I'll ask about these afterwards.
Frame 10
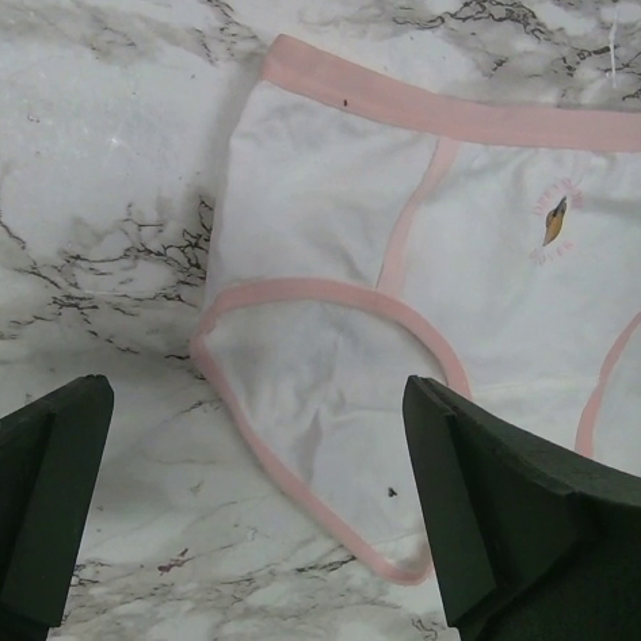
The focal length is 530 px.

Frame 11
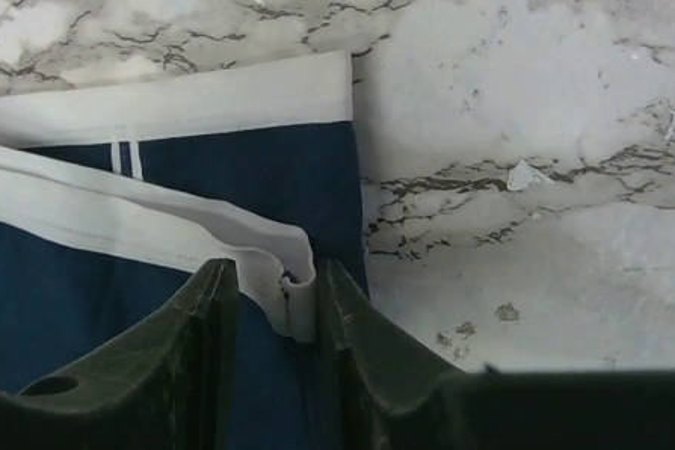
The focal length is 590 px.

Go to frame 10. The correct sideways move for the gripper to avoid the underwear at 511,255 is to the left.
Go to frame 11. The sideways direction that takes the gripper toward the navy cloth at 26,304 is left.
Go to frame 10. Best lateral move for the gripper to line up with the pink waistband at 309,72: right.
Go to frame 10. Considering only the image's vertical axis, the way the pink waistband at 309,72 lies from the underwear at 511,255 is up.
